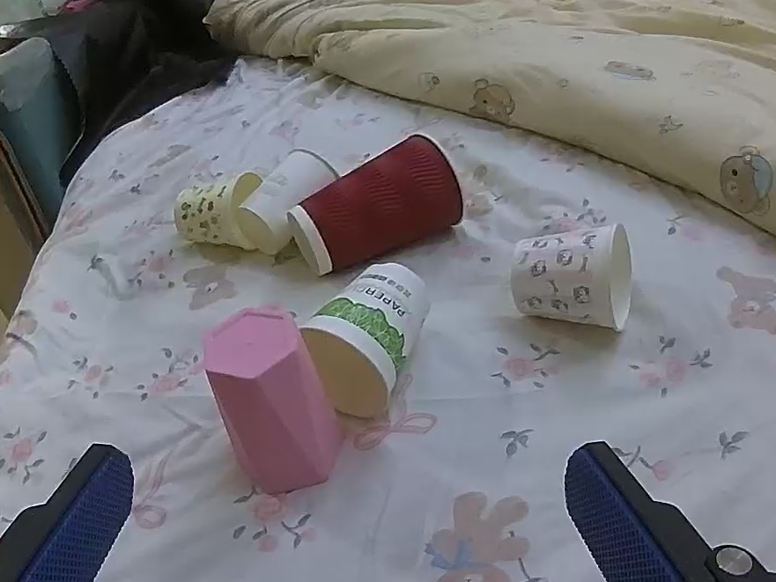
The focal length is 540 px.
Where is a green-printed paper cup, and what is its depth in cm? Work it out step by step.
Location: (371, 336)
Opposite edges: (338, 295), (400, 371)
Apparent size = √((400 − 338)² + (371 − 295)²) = 98 px
Real size ≈ 5.8 cm
Distance from the camera = focal length × real size / apparent size = 540 × 5.8 / 98 = 32.0 cm
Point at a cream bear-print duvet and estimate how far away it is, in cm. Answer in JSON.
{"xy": [679, 63], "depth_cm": 46.4}
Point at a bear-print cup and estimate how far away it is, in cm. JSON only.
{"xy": [573, 275], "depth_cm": 31.4}
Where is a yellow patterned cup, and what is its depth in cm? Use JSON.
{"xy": [212, 213], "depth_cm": 45.7}
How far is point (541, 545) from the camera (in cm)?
24.0
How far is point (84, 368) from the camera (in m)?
0.403
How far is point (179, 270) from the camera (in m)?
0.477
